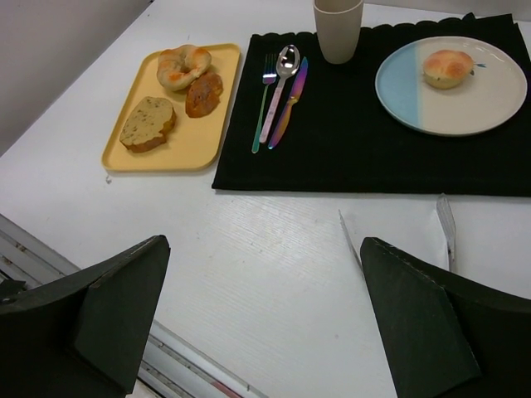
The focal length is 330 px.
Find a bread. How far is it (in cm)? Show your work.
Position in the image: (152, 119)
Endpoints: (134, 152), (164, 98)
Apparent size = √((164 − 134)² + (152 − 98)²) = 62 px
Physical size ≈ 11.3 cm
Depth = focal length × physical size ÷ apparent size = 330 × 11.3 ÷ 62 = 60.1 cm
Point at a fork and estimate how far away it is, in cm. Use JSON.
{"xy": [270, 68], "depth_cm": 59.8}
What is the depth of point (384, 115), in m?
0.499
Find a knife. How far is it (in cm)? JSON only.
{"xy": [295, 93], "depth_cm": 55.7}
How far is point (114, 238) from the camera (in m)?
0.499
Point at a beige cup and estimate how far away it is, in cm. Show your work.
Position in the image: (338, 16)
Endpoints: (317, 31), (359, 31)
Apparent size = 359 − 317 = 42 px
Physical size ≈ 6.7 cm
Depth = focal length × physical size ÷ apparent size = 330 × 6.7 ÷ 42 = 52.6 cm
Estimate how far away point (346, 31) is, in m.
0.511
